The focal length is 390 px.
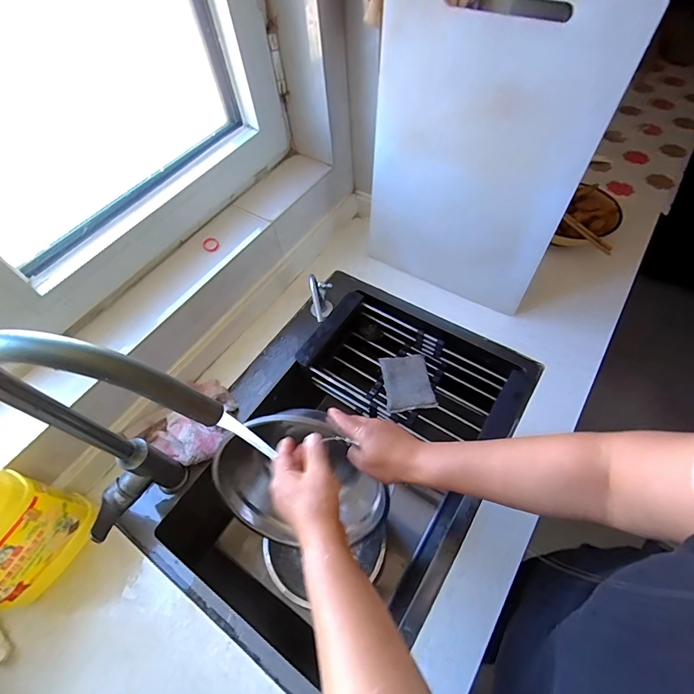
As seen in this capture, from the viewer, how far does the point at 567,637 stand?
0.274 metres

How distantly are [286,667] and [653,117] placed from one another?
4.513 feet

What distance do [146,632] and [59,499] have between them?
21.1 centimetres

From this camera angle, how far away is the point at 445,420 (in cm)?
72.8

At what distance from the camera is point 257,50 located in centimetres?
66.0

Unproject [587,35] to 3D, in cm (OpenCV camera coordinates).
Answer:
(26.7, -34.5, 43.1)

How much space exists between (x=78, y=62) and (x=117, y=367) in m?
0.712

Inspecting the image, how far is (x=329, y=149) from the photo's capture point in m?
0.790

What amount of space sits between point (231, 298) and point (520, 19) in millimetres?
591

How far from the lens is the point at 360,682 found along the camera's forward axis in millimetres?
272

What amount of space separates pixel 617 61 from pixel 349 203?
55.5 centimetres

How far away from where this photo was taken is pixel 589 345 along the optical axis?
70.8 cm

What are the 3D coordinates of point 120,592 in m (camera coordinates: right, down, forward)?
(-0.318, 0.346, 0.547)

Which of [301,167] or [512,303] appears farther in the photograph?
[301,167]

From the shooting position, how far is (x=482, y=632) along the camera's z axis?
48.4 cm

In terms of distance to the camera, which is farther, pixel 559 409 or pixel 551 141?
pixel 559 409

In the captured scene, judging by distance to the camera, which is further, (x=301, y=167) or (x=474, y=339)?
(x=301, y=167)

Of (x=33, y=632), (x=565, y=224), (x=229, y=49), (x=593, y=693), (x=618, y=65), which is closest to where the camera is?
(x=593, y=693)

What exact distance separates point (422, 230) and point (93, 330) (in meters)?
0.589

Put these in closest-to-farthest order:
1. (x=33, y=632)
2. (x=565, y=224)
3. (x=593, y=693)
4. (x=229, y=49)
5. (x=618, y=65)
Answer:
(x=593, y=693)
(x=618, y=65)
(x=33, y=632)
(x=229, y=49)
(x=565, y=224)

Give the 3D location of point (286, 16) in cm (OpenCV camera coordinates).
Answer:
(-9.9, -53.6, 63.1)

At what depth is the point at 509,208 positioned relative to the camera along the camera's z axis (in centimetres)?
63.6

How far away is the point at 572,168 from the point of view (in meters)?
0.545
